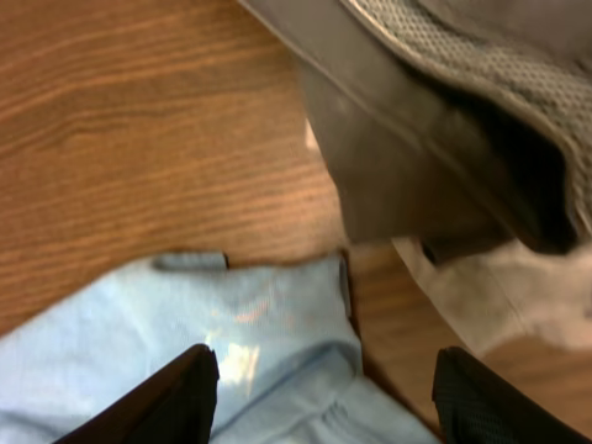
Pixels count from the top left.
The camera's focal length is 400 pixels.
Checking: how far is the spot at pixel x=148, y=31 from my camera right now?

0.180 m

Checking: how far is the spot at pixel x=74, y=128 from my camera right now?

0.191 m

Checking: how far is the spot at pixel x=371, y=148 from my camera right now?

0.086 m

Checking: how far is the spot at pixel x=160, y=210 from my camera right now?

0.183 m

Checking: how far is the spot at pixel x=466, y=265 from my camera right now?

0.134 m

Checking: how far is the spot at pixel x=328, y=141 from my camera right now?

0.091 m

I'd like the distance from the camera to the spot at pixel x=300, y=32.

0.091 m

Find the real distance, not the image one, between the spot at pixel x=371, y=148 and the spot at pixel x=466, y=265.

0.072 m

